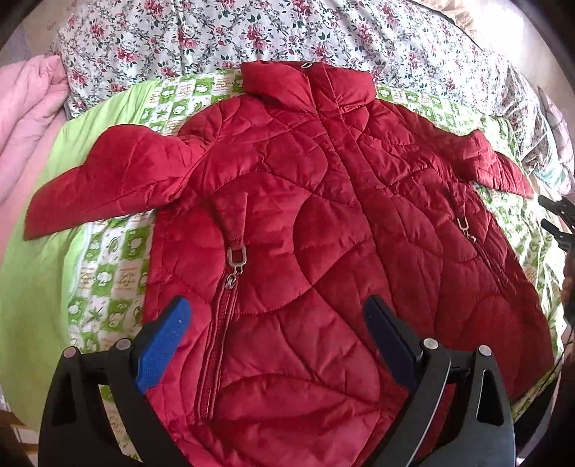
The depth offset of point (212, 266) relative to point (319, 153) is -8.0 cm.
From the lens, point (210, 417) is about 12.7 cm away.
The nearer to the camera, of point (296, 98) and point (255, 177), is point (255, 177).
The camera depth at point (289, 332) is 17.2 cm.
